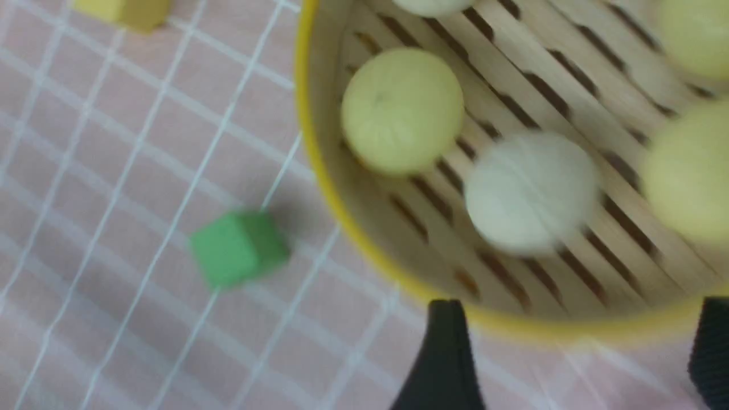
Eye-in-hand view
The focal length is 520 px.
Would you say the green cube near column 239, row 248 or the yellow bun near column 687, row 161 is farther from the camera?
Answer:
the green cube
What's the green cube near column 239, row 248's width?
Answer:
4.7 cm
